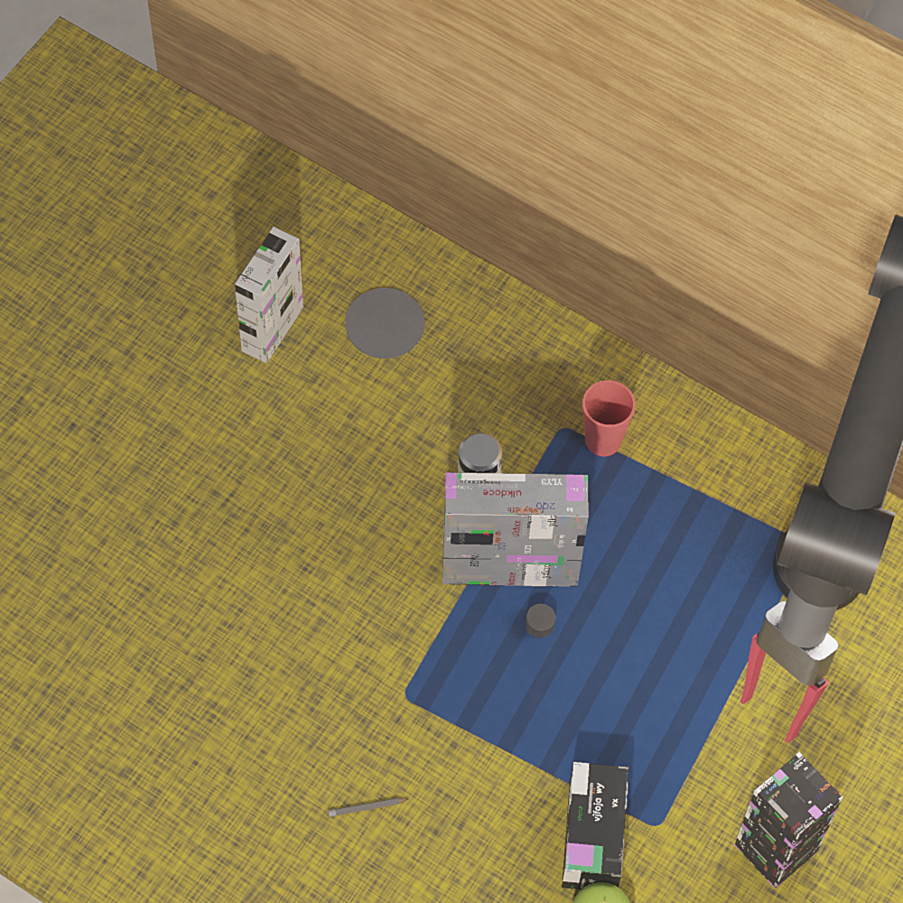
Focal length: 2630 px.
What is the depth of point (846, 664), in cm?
325.2
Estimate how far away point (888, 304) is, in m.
2.726
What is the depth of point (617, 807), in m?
3.087
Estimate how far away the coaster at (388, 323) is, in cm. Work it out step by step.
True span: about 10.3 cm
Opposite edges: (345, 323), (423, 323)
Span in pixels = 423 - 345 = 78 px
Distance from the camera = focal length * true span / span in pixels = 2630 * 10.3 / 78 = 347.3 cm
